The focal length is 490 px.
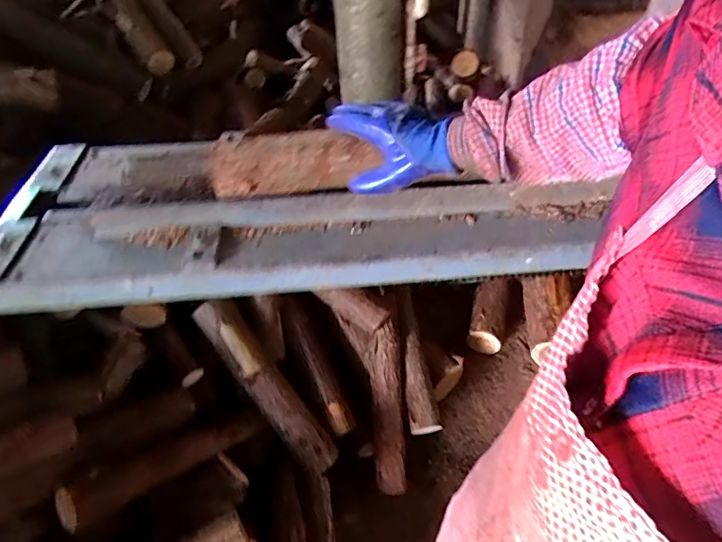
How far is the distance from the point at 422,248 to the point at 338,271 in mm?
112

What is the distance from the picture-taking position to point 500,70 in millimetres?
2557

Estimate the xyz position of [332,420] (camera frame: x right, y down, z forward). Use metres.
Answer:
(-0.074, 0.384, 1.269)

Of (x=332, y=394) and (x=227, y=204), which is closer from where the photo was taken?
(x=227, y=204)

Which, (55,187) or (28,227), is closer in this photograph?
(28,227)

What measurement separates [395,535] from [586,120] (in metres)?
1.072

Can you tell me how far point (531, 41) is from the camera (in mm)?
2456

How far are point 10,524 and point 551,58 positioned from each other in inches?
109.11

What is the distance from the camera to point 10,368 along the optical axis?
3.158 ft

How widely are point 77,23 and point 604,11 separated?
7.434 feet

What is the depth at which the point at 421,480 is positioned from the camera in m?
1.313

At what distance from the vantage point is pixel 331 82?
7.638ft

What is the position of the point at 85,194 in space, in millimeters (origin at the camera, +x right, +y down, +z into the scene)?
(-432, -120, 778)

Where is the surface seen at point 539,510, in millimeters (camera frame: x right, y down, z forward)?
(88, 117, 242)

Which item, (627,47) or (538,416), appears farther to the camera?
(627,47)

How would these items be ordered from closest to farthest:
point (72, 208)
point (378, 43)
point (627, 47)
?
point (627, 47) < point (72, 208) < point (378, 43)

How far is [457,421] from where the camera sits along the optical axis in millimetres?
1457

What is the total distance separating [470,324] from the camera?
162.2 cm

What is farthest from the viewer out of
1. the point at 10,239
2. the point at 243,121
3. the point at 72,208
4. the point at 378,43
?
the point at 243,121

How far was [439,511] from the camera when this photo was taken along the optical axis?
1243 mm

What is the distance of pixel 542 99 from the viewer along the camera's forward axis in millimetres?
487

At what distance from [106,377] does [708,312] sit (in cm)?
114.8

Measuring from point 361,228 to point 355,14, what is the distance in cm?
76.4
